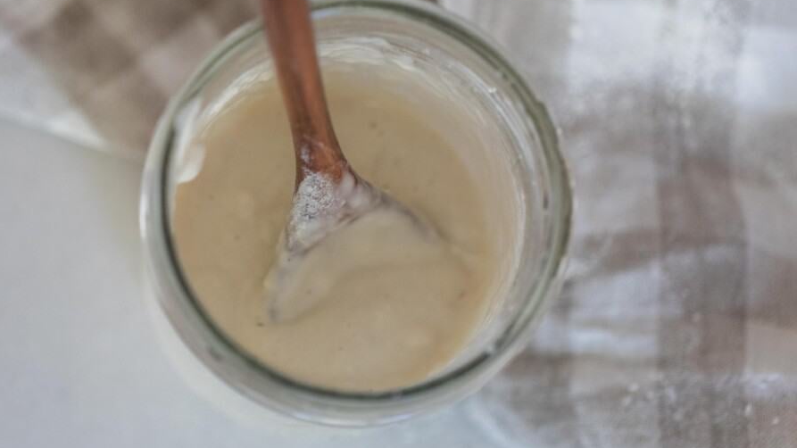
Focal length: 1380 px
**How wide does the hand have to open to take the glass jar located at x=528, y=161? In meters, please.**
Approximately 0.089 meters

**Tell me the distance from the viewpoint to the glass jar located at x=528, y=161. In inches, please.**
Approximately 11.2 inches

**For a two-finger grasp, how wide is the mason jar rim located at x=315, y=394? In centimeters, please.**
Approximately 8.2 centimeters

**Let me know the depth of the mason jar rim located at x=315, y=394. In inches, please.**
Approximately 10.0 inches

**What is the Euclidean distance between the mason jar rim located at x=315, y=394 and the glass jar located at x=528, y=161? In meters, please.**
Approximately 0.068 meters

